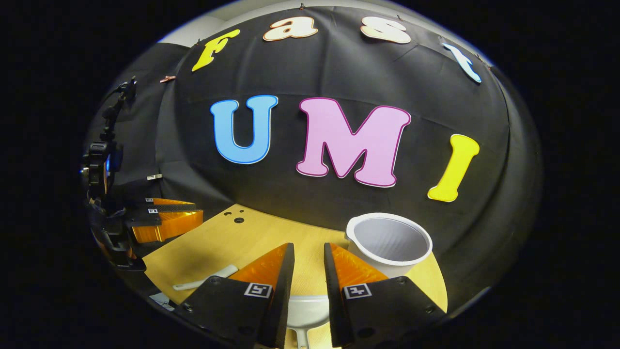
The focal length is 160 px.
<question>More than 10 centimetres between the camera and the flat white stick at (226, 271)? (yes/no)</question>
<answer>yes</answer>
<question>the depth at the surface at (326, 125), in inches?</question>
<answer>18.2</answer>
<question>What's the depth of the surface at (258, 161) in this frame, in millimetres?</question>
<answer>599</answer>
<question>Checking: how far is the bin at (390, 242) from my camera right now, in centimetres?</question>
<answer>40.5</answer>
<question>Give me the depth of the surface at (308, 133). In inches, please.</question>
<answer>19.2</answer>
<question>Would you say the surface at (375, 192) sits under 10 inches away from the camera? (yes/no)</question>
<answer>no</answer>
